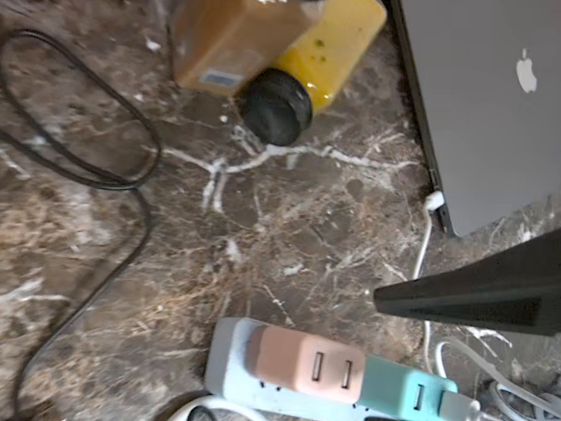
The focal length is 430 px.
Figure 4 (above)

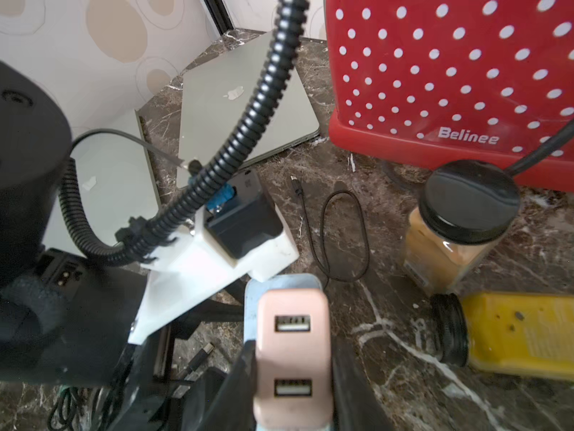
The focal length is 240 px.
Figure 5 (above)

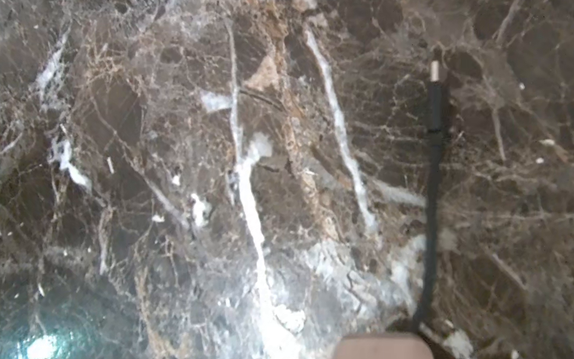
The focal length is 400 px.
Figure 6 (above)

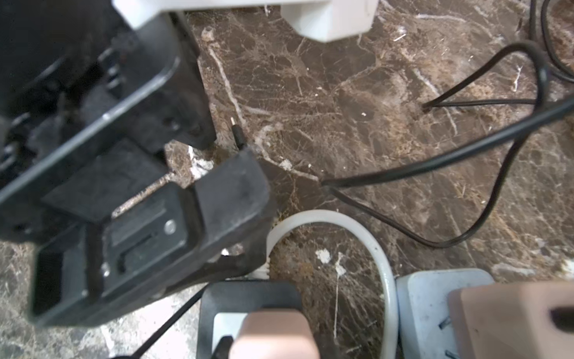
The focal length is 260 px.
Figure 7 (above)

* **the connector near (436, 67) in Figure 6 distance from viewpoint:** 14 cm.
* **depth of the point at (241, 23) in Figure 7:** 24 cm.
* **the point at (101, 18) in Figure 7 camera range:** 7 cm.
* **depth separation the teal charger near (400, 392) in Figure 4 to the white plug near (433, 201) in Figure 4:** 14 cm.
